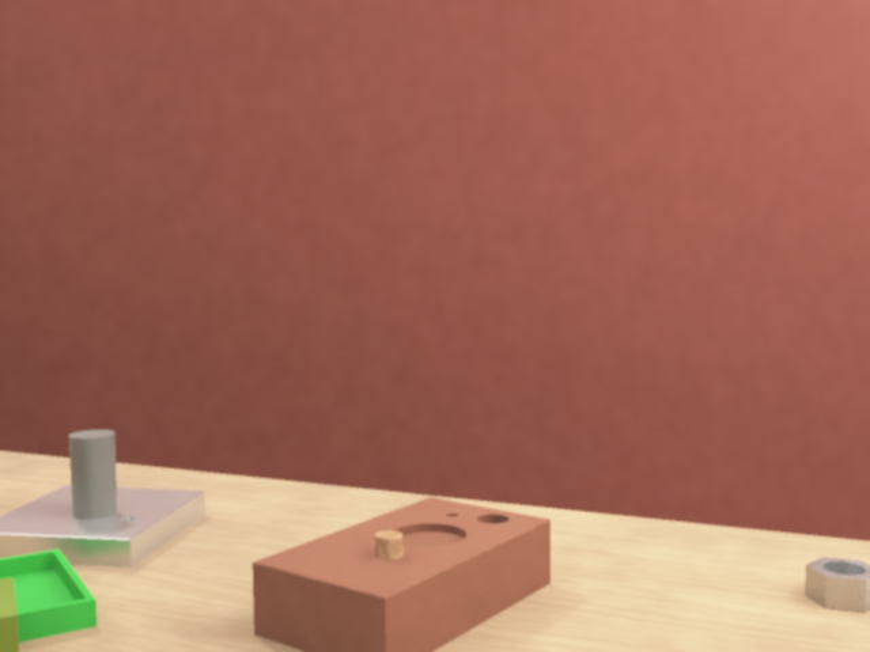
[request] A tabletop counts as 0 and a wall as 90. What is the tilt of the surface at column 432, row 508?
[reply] roughly 0°
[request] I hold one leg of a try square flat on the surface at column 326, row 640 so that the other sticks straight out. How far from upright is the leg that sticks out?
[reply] roughly 90°
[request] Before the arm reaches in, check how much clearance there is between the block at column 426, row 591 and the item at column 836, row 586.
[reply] roughly 10.6 centimetres
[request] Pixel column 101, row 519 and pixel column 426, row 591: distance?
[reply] roughly 20.7 centimetres
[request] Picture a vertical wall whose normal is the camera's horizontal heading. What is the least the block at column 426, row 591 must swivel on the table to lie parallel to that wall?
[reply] roughly 54°
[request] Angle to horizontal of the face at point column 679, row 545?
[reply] roughly 0°
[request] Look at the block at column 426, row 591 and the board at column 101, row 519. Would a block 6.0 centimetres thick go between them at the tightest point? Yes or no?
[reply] yes
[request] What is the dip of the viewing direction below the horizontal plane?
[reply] roughly 5°
